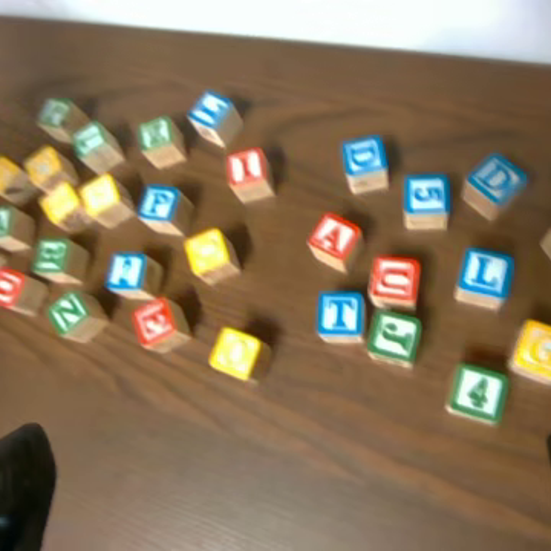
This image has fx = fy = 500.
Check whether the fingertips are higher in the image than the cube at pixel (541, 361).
No.
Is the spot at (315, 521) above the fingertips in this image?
No.
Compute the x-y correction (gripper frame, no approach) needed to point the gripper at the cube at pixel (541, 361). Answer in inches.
You'd move 6.1in right and 4.2in down.
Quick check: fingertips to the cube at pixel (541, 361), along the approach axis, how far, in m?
0.186m forward.
